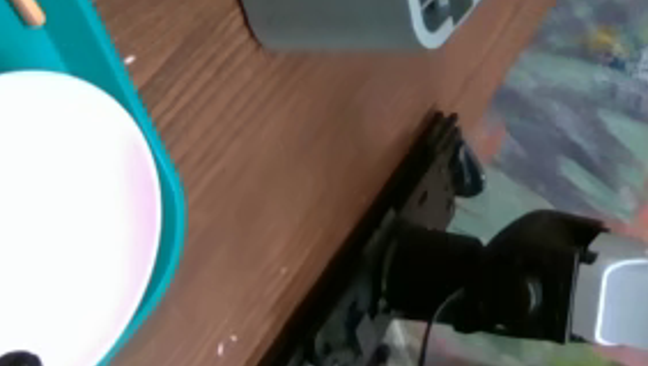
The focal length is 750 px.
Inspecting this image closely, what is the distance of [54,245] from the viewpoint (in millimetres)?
326

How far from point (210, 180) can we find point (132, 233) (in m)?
0.087

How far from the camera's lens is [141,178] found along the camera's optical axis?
1.066ft

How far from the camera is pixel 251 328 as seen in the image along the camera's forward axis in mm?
467

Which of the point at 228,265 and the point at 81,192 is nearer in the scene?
the point at 81,192

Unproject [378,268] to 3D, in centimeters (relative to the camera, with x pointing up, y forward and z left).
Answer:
(-5.8, 52.2, -3.9)

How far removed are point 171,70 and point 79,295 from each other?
0.120 meters

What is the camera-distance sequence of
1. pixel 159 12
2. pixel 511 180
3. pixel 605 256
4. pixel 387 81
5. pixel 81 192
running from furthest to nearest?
pixel 511 180 > pixel 387 81 > pixel 605 256 > pixel 159 12 > pixel 81 192

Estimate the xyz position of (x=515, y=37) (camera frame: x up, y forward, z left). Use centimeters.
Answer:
(15.4, 77.0, -20.4)

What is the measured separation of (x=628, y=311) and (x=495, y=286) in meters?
0.080

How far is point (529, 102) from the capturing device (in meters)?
1.112

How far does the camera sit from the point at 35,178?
12.35 inches

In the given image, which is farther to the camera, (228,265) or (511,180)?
(511,180)

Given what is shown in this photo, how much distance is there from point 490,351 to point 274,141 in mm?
1265

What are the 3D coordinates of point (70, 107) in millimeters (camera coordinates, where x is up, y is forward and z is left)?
(29, 296, 96)

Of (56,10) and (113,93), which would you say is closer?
(56,10)

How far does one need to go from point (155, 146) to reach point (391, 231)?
230 mm

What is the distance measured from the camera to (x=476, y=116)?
2.321 ft

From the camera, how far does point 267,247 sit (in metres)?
0.468

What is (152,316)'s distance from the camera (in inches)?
15.61

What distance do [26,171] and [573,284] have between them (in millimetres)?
299

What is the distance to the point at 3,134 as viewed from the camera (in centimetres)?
29.4

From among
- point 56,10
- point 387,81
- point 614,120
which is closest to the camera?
point 56,10
